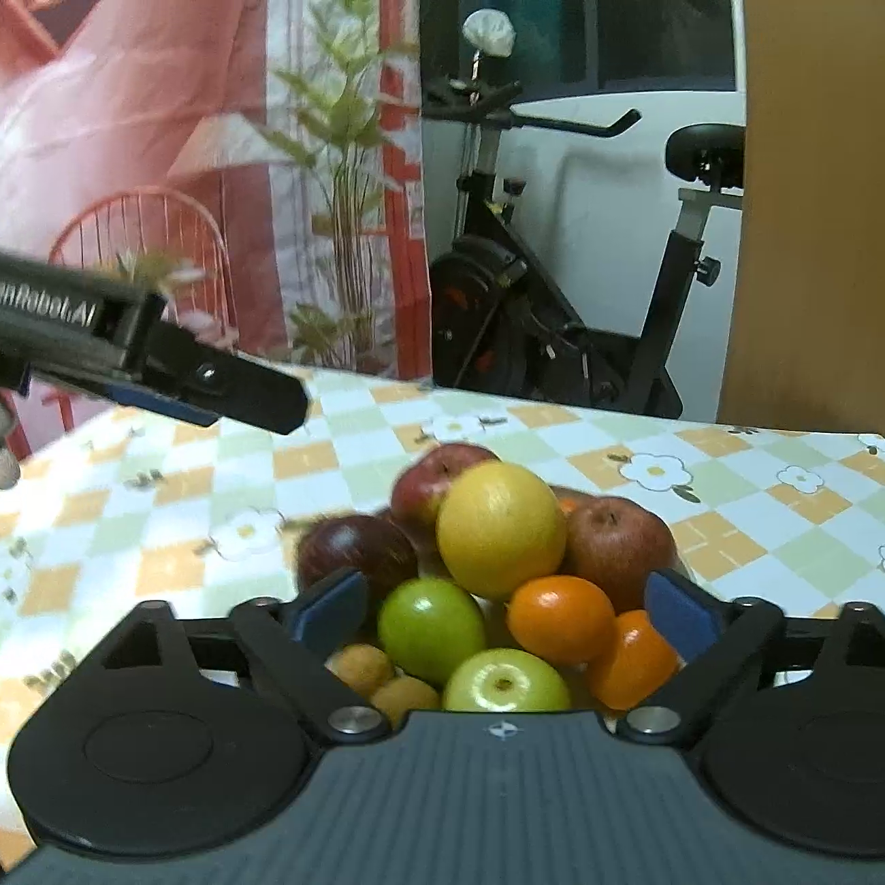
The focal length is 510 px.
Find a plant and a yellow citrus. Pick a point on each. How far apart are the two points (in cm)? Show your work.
Plant: pixel (350, 205), depth ~ 102.2 cm
Yellow citrus: pixel (500, 528), depth ~ 19.8 cm
Gap across the image ~ 68.2 cm
Depth gap = 102.2 - 19.8 = 82.4 cm
Total distance = sqrt(gap across the image**2 + depth gap**2) = sqrt(68.2**2 + 82.4**2) = 107.0 cm
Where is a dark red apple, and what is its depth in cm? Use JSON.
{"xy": [357, 552], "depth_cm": 21.3}
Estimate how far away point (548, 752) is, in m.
0.052
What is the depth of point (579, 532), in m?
0.224
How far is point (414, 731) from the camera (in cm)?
5.6
